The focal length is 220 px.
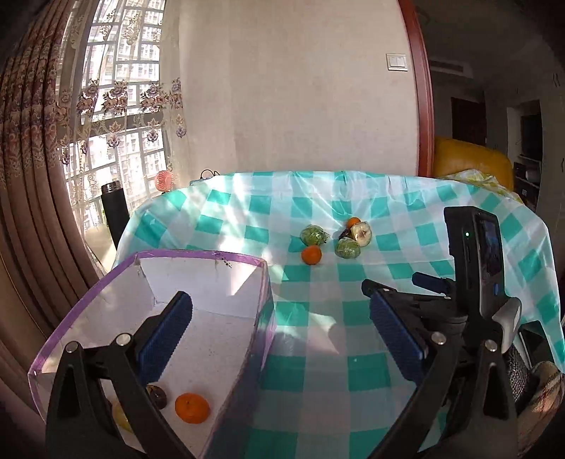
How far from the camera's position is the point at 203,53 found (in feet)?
2.618

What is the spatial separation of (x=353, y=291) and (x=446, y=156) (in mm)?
1365

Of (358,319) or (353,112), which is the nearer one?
(358,319)

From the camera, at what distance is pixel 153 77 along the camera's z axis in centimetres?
82.2

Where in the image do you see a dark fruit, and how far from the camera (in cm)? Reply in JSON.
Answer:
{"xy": [158, 395], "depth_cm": 18.0}

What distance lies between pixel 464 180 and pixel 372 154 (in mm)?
788

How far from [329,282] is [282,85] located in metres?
0.999

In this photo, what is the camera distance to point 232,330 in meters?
0.311

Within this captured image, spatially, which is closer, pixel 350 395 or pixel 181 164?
pixel 350 395

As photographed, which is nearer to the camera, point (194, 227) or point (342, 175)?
point (194, 227)

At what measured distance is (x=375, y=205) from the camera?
22.07 inches

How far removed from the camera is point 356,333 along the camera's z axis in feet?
0.948

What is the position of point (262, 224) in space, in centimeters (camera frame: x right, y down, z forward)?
(-5.0, -1.9, 55.2)

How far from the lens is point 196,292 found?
1.115 ft

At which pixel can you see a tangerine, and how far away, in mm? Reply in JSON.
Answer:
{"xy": [192, 408], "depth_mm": 166}

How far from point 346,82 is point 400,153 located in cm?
40.3

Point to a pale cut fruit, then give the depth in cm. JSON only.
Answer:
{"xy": [362, 233], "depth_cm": 51.7}

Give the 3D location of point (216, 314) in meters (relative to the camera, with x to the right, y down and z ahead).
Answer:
(-0.112, 0.142, 0.342)

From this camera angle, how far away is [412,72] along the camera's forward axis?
61.0cm

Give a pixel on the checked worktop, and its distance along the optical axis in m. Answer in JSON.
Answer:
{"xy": [317, 374], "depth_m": 0.237}

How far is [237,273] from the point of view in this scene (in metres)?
0.310
